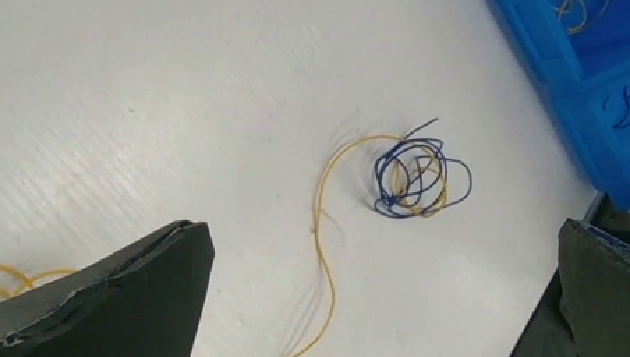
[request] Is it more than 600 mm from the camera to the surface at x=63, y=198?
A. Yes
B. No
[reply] B
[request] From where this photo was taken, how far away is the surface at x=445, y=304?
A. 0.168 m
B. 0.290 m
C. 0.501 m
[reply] C
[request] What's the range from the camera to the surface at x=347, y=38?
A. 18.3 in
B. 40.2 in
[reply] A
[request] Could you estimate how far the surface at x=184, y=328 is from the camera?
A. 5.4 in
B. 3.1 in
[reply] A
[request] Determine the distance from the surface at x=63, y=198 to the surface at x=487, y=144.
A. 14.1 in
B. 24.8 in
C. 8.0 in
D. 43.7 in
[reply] A
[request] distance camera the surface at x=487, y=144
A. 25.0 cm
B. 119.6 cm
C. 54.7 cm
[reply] C
